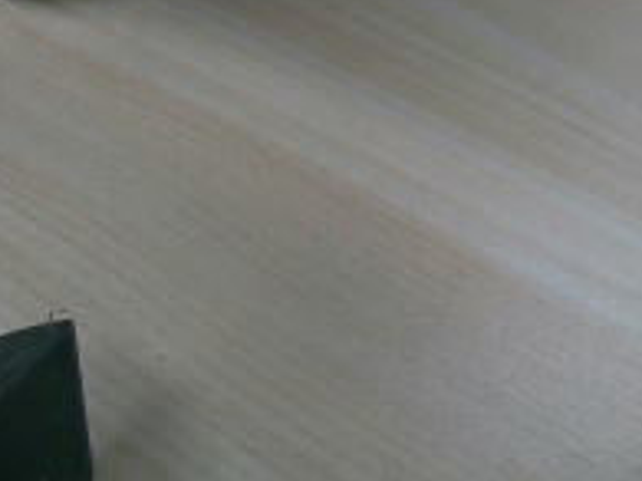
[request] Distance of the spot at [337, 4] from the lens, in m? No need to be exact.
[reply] Around 0.14 meters
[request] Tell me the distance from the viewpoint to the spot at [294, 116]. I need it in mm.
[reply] Around 129 millimeters
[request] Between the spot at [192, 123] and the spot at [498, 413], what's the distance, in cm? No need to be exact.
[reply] Around 7 centimeters
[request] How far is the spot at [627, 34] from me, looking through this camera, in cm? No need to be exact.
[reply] Around 14 centimeters
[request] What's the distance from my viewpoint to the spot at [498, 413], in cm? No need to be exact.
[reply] Around 10 centimeters
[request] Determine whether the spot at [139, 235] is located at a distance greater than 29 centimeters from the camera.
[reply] No
